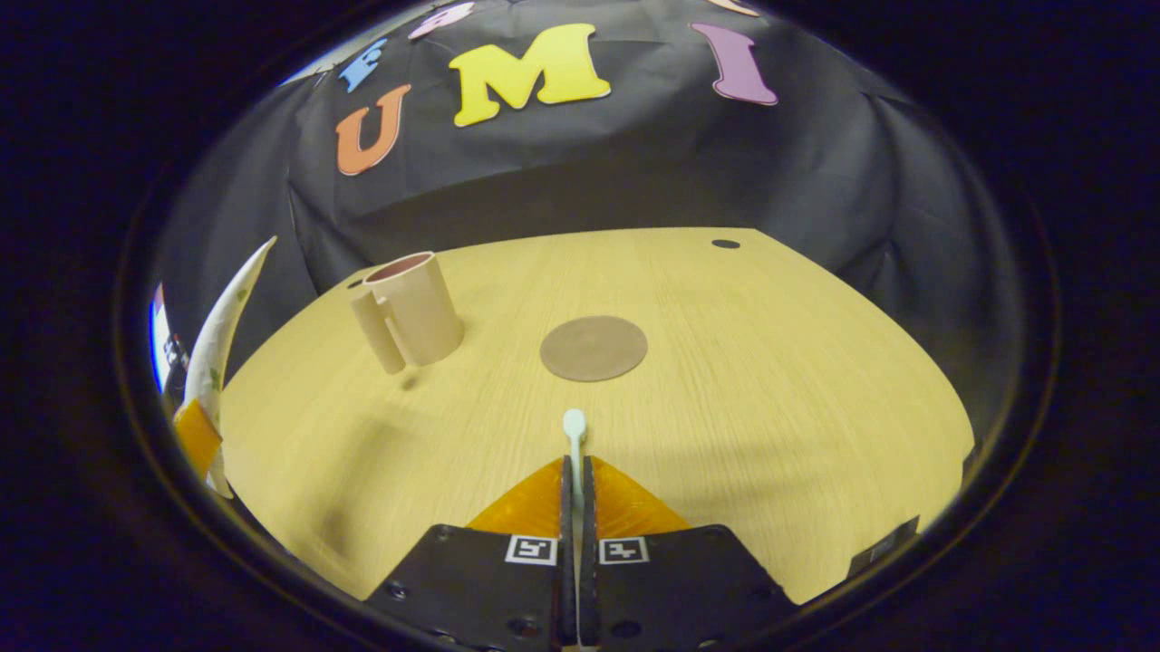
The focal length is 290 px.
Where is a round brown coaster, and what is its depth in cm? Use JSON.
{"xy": [594, 347], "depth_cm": 26.4}
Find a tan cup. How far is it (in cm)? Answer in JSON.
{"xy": [401, 300], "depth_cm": 21.7}
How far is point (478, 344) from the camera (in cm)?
28.2
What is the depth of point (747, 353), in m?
0.231
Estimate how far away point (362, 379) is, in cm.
24.6
